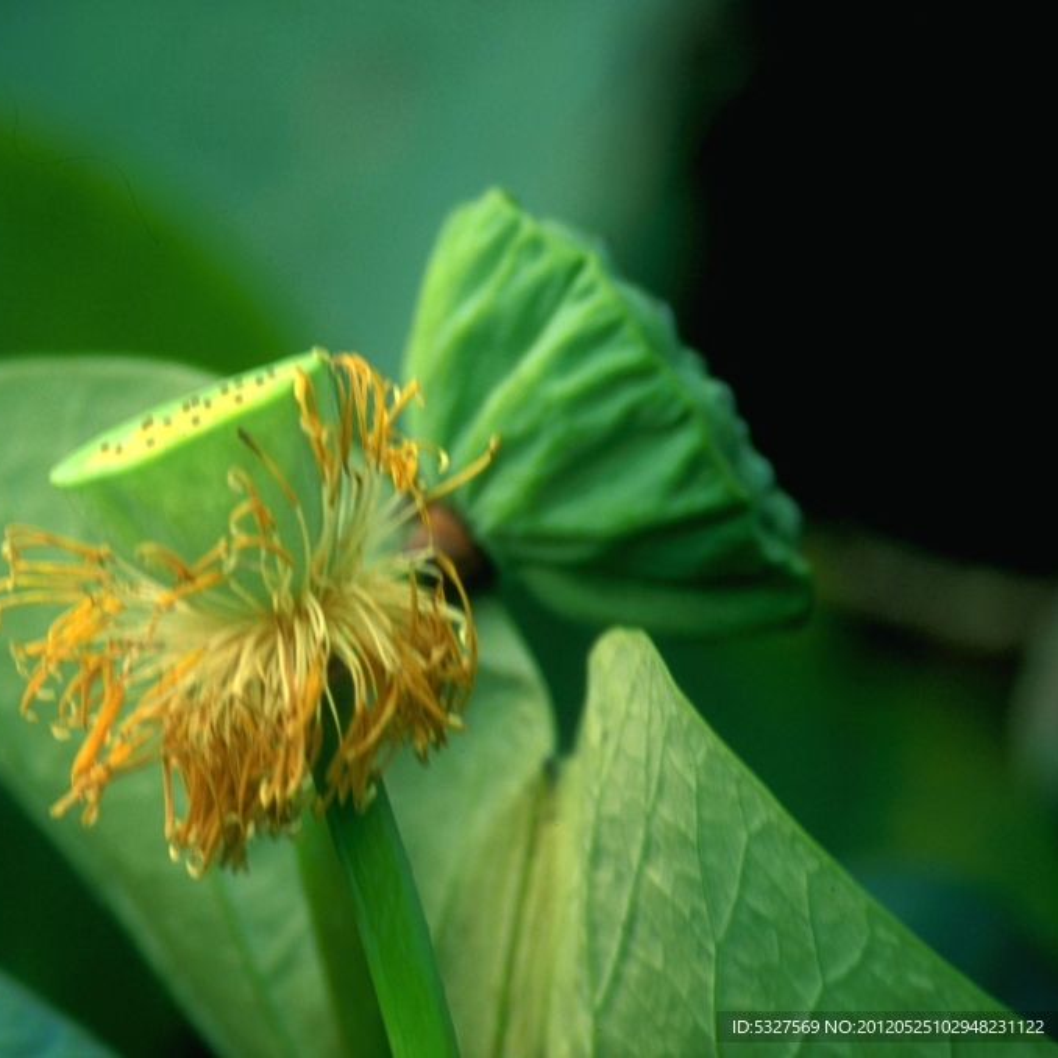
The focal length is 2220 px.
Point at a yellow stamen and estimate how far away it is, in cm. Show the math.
Position in the image: (258, 639)
Opposite edges: (56, 805), (492, 451)
Size in the image = √((492 - 56)² + (805 - 451)²) = 562 px
Actual size ≈ 8.0 cm
Distance from the camera = focal length × actual size / size in the image = 2220 × 8.0 / 562 = 31.6 cm
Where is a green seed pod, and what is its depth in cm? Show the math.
Position in the image: (208, 462)
Opposite edges: (80, 511), (336, 417)
Size in the image = √((336 - 80)² + (511 - 417)²) = 273 px
Actual size ≈ 3.7 cm
Distance from the camera = focal length × actual size / size in the image = 2220 × 3.7 / 273 = 30.1 cm
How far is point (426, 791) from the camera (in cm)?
35.2
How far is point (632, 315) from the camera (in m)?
0.326
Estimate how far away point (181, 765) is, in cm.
31.2
